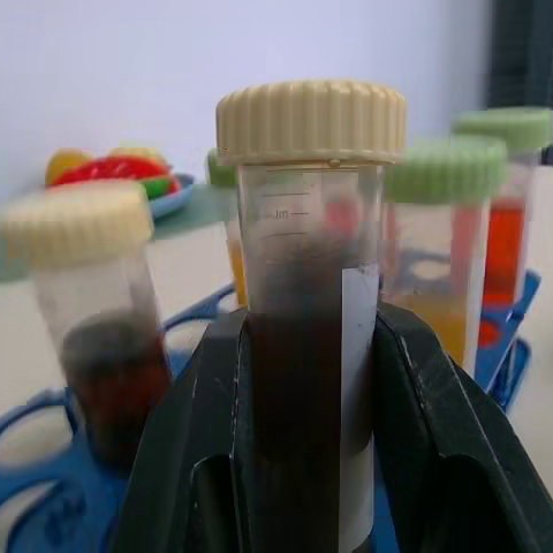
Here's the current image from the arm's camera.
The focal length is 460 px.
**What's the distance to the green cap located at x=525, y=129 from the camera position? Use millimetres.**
161mm

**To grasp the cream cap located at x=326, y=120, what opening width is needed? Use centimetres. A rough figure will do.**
1cm

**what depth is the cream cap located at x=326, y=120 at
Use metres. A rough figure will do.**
0.07m

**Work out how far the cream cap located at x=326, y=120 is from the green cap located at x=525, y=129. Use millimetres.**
127mm

